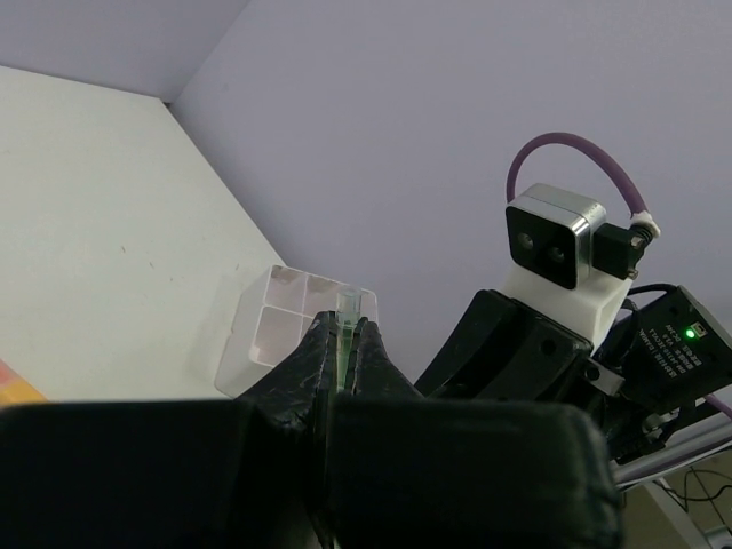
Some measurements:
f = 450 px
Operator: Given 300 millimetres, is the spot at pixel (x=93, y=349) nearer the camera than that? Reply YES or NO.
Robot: NO.
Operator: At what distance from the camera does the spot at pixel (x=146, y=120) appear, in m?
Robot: ~0.741 metres.
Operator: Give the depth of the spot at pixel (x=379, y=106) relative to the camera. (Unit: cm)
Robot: ~73.6 centimetres.
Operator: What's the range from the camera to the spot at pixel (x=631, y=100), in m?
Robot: ~0.617 metres.
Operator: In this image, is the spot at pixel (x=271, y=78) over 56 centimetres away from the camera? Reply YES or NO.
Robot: YES.
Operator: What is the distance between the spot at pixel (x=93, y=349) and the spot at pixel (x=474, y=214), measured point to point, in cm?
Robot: ~55.6 centimetres.
